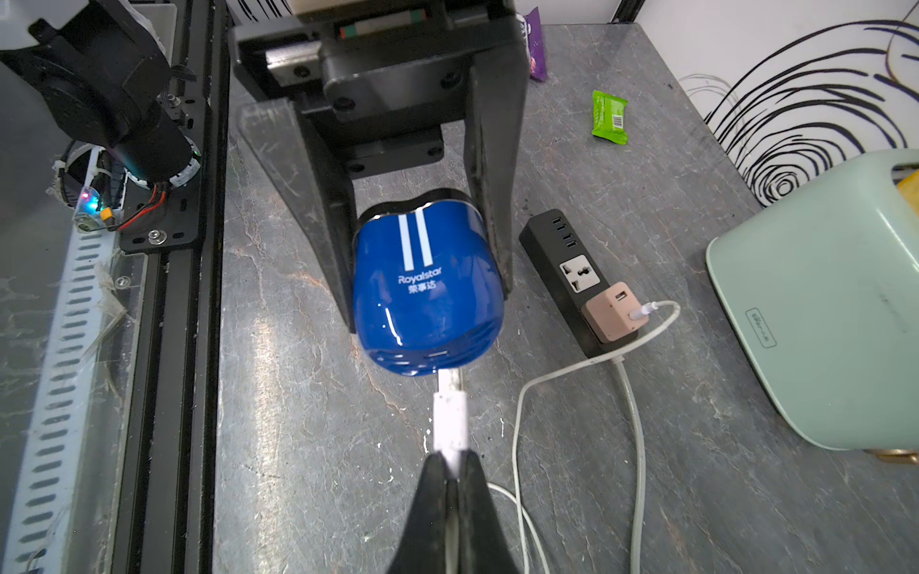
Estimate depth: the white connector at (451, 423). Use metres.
0.091 metres
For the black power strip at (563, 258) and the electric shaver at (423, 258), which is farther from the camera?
The black power strip
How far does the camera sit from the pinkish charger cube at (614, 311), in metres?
0.283 metres
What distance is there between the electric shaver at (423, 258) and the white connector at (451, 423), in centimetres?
4.9 centimetres
